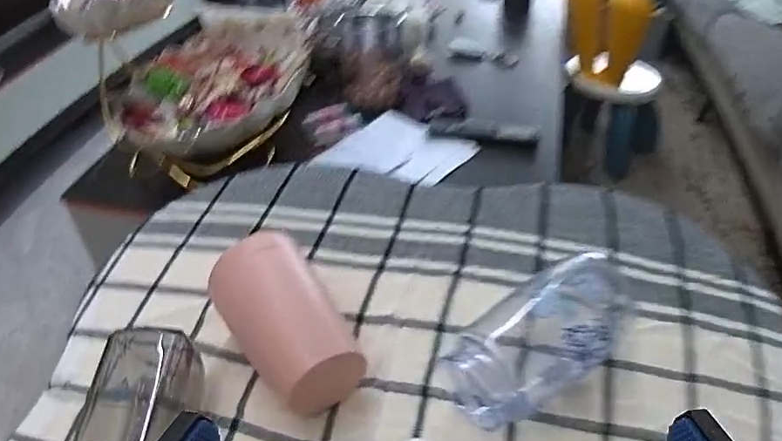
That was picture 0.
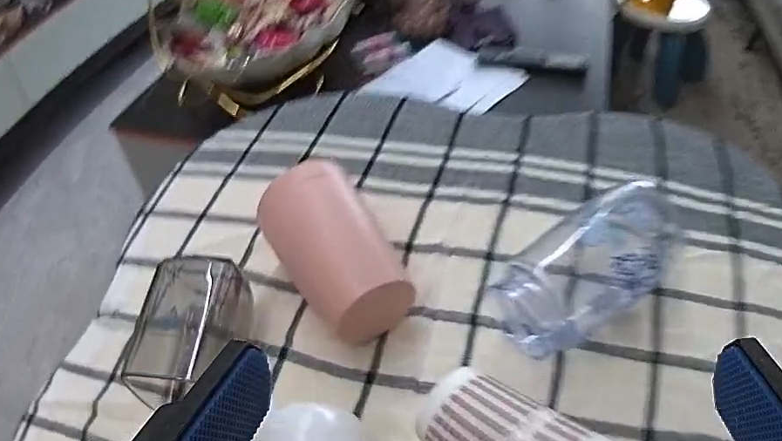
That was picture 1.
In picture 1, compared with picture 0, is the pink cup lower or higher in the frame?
Higher
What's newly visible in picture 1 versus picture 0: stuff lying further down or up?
Down
